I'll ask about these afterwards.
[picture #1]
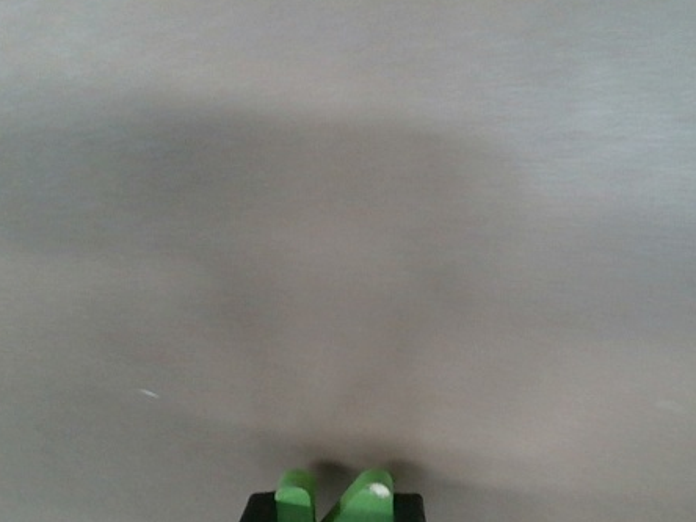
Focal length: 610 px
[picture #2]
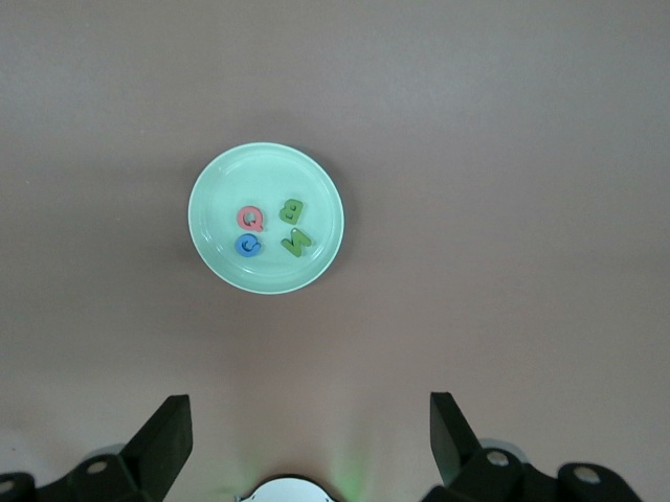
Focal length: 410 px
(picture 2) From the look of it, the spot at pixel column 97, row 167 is 52.2 cm from the camera.
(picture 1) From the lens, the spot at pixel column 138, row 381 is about 16.4 cm away.
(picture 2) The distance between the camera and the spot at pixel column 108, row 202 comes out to 53.6 cm.
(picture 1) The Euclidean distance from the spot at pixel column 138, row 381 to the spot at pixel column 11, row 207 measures 5.5 cm.
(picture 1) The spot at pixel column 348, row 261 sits 15.2 cm from the camera.
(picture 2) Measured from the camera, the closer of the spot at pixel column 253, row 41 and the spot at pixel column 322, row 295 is the spot at pixel column 253, row 41.
